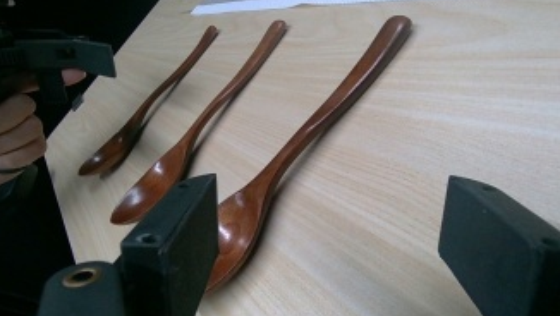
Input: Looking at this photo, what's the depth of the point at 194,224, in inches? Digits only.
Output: 3.3
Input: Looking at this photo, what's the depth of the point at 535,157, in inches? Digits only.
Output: 4.7
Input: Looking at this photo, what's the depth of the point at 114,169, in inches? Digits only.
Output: 13.5
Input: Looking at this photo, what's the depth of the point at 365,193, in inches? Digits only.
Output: 6.1
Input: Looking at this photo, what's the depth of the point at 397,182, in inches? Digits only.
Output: 5.8
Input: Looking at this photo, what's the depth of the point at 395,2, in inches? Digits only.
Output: 8.4
